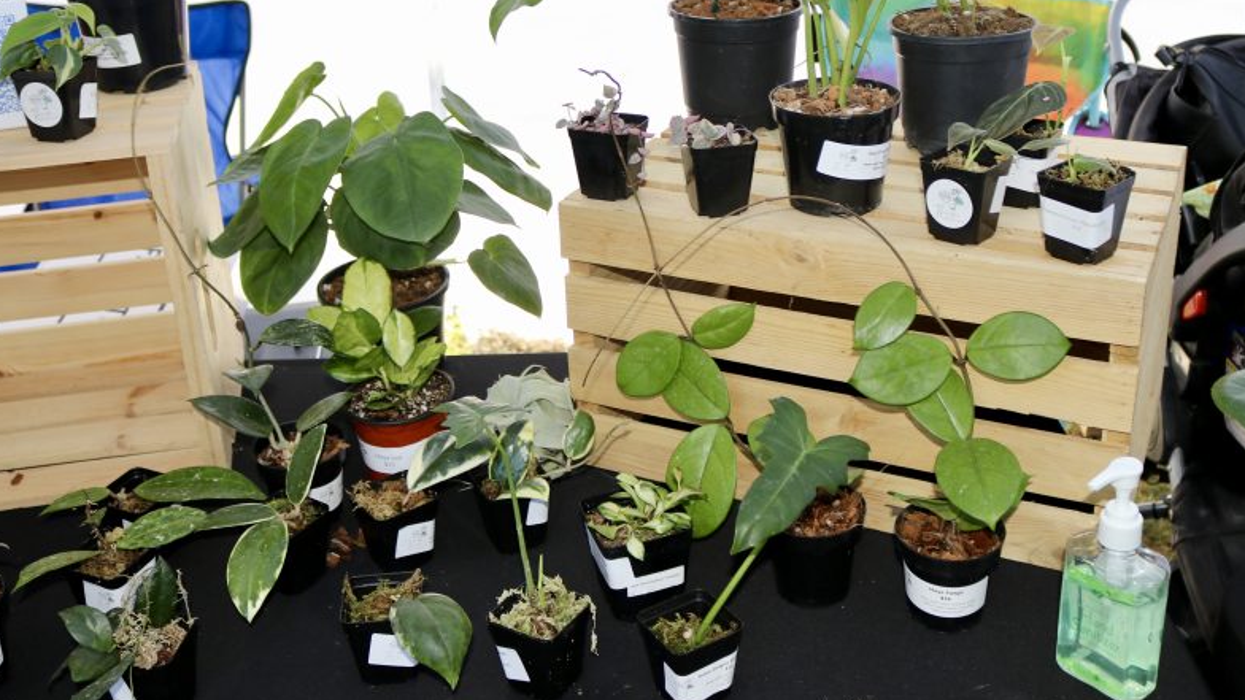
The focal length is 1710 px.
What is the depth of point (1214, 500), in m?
1.407
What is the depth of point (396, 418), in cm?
136.2
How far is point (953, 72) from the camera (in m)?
1.346
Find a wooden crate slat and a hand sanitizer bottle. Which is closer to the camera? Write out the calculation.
Wooden crate slat: pixel (836, 356), depth ≈ 131.9 cm
Hand sanitizer bottle: pixel (1113, 597), depth ≈ 115.9 cm
Depths: 115.9 < 131.9
Closer: hand sanitizer bottle
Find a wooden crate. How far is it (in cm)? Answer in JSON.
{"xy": [824, 315], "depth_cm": 135.4}
